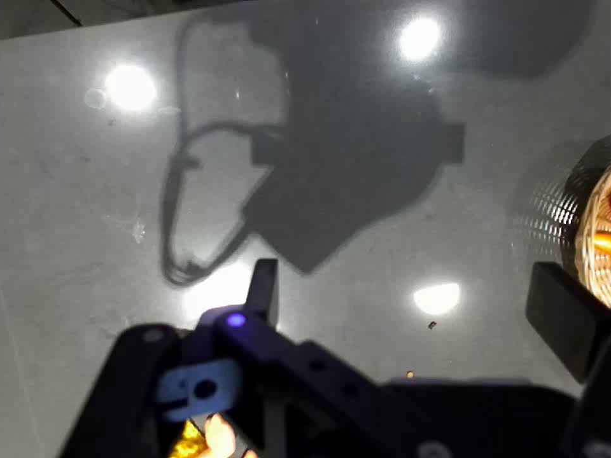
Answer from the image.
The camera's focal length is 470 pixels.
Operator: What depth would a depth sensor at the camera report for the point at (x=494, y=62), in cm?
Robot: 41.2
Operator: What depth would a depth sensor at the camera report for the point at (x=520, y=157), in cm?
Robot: 42.1
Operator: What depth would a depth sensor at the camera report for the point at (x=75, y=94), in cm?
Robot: 38.1
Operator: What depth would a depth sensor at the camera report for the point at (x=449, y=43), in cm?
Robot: 40.7
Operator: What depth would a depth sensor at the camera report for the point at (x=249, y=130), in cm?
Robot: 39.5
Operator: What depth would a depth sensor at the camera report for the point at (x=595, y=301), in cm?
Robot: 12.6
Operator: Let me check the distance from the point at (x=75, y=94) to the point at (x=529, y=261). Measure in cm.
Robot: 41.9
